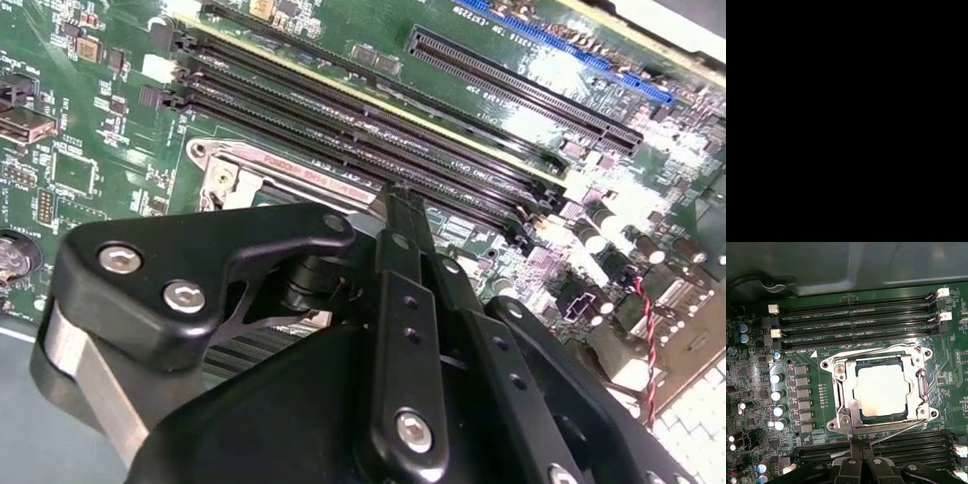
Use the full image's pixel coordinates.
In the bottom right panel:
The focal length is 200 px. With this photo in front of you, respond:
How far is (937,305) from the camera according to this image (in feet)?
0.550

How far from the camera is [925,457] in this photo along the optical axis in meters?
0.179

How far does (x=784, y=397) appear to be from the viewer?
0.180 m

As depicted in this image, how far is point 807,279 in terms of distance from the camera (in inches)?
6.37

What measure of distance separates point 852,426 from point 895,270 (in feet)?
0.440

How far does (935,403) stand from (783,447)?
14.5cm

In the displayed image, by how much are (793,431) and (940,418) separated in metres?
0.135

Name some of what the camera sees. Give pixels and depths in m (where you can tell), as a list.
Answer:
- thin wire locking lever [897,433]
- green motherboard [749,373]: 0.179 m
- cpu cover [844,393]: 0.176 m

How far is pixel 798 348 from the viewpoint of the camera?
180 mm

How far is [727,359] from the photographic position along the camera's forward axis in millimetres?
179

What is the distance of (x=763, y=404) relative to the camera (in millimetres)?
179

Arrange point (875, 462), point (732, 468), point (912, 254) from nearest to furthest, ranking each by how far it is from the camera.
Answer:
point (875, 462)
point (912, 254)
point (732, 468)

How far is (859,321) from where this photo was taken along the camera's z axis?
0.596 ft

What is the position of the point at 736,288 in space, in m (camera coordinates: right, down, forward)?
(-0.085, -0.057, 0.153)

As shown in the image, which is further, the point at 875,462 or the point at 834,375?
the point at 834,375

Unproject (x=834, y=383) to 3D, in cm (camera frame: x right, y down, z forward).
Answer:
(-1.1, 1.8, 17.7)

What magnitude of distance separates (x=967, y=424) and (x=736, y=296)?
0.236 m
